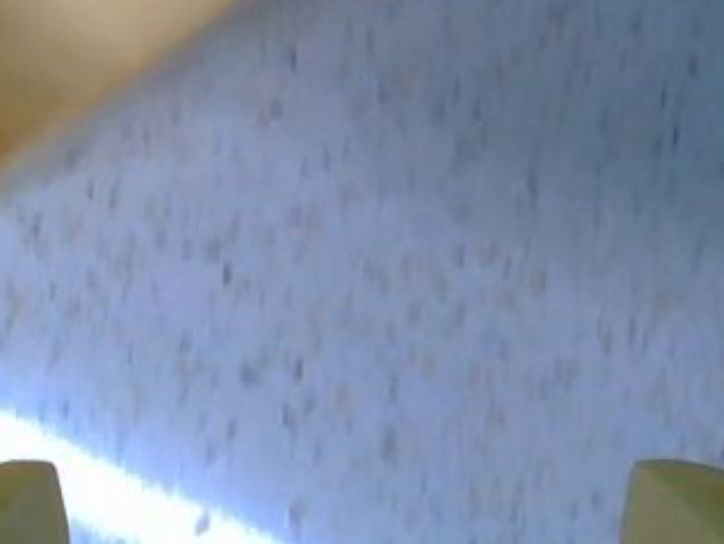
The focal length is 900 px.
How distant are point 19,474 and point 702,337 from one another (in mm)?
136

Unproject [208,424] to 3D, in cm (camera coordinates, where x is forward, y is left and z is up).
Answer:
(18.9, 3.2, -3.1)

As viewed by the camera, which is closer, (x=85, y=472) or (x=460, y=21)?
(x=460, y=21)

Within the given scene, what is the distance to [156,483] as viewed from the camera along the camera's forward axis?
192 mm

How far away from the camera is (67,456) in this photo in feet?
0.633

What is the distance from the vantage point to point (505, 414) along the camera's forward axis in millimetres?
184

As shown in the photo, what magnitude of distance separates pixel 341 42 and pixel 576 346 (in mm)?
76

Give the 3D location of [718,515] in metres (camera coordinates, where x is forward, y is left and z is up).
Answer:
(0.079, -0.030, -0.020)

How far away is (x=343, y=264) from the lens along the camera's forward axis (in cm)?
18.2

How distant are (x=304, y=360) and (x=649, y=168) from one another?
3.09 inches

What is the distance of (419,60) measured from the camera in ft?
0.573

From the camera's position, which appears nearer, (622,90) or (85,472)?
(622,90)

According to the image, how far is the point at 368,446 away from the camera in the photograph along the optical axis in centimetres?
18.8

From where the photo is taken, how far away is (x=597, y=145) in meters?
0.175

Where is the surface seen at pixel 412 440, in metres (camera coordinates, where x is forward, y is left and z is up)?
(0.187, -0.010, -0.033)

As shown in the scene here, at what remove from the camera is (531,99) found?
0.174 metres

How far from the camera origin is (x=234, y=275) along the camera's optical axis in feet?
0.604

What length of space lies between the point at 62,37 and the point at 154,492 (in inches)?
3.82

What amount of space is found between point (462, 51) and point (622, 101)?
3.2 centimetres

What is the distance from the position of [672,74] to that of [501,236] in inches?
1.79
